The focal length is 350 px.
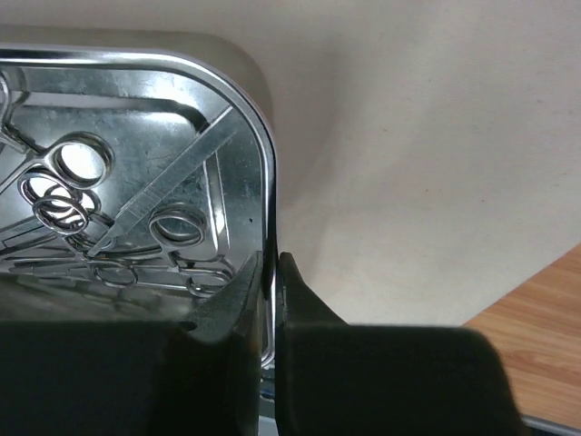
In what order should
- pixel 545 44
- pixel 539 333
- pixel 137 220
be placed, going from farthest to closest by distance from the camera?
pixel 539 333, pixel 137 220, pixel 545 44

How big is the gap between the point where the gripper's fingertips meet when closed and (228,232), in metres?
0.032

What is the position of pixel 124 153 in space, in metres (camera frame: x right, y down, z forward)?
(-0.067, -0.025, 0.144)

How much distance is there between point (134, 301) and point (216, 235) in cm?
6.1

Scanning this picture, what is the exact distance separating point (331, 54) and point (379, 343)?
0.108 meters

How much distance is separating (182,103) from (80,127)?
0.046m

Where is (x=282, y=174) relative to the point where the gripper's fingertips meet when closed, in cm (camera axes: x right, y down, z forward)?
(0.4, -3.7, 0.2)

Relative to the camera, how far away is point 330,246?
17.8cm

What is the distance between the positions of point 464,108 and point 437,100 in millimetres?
11

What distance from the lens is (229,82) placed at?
119 millimetres

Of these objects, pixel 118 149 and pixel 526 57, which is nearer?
pixel 526 57

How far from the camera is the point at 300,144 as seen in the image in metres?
0.141

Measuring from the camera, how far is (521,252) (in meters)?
0.169

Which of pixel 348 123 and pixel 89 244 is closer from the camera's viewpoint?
pixel 348 123

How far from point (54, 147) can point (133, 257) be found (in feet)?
0.213

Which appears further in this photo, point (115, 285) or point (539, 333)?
point (539, 333)

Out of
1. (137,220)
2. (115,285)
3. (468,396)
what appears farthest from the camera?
(115,285)

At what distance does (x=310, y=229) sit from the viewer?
171 mm

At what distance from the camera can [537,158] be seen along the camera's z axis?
0.136 metres

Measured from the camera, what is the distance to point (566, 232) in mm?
159

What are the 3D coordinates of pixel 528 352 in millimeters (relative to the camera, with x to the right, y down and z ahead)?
(160, 91, 232)

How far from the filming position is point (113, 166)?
149mm

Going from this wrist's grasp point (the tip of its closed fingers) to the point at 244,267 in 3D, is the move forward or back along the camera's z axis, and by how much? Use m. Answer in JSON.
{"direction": "back", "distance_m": 0.024}

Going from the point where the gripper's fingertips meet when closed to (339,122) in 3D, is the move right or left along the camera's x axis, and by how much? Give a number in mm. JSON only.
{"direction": "right", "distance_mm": 26}

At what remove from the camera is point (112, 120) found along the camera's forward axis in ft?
0.441

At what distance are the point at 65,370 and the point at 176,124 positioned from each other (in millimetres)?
115

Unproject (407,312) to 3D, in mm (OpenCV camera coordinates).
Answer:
(71, 57, 208)
